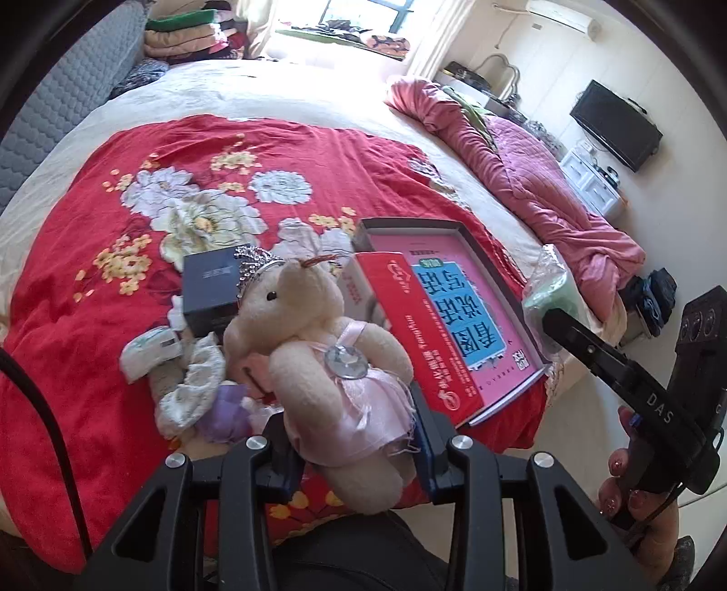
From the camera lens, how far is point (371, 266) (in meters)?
0.257

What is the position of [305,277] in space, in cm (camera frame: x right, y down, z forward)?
(-2.0, -1.5, 9.9)

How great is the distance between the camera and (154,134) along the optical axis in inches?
14.69

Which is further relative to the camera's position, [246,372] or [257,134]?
[257,134]

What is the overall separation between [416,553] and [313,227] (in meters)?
0.423

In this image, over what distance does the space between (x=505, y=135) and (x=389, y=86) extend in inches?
21.21

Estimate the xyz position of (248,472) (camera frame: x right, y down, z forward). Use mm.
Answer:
(-31, 43, 65)

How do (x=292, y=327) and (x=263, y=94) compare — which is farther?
(x=263, y=94)

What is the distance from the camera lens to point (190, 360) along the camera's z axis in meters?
0.193

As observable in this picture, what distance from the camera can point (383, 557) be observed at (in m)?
0.192

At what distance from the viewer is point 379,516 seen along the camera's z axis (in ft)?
0.791

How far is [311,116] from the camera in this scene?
64.1cm

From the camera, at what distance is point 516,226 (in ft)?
2.237

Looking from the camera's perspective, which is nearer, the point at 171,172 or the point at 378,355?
the point at 378,355

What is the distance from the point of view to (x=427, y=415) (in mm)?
94

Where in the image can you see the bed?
[91, 254]

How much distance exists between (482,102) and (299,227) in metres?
2.749

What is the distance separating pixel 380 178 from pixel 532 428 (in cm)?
54.7
